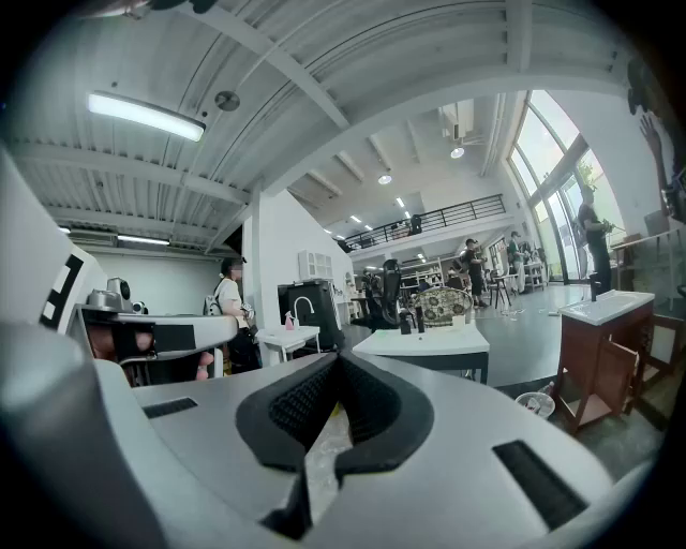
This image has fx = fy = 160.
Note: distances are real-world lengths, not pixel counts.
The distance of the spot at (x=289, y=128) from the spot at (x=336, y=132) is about 51.8 centimeters.
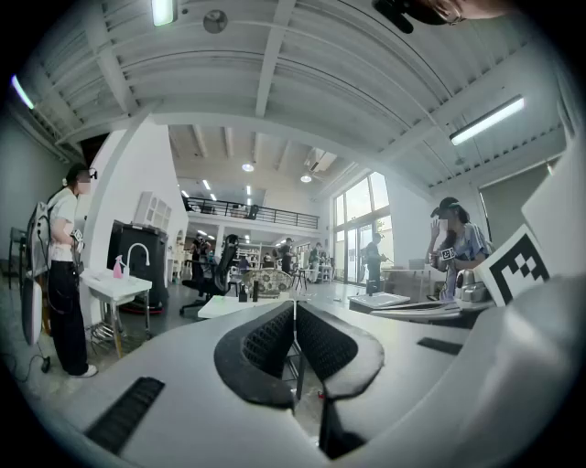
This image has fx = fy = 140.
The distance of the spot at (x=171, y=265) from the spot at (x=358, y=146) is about 459.3 centimeters.
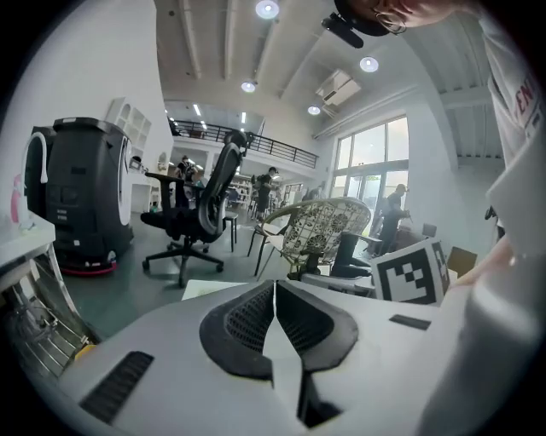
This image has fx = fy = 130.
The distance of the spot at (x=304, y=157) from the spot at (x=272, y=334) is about 680.5 centimeters.
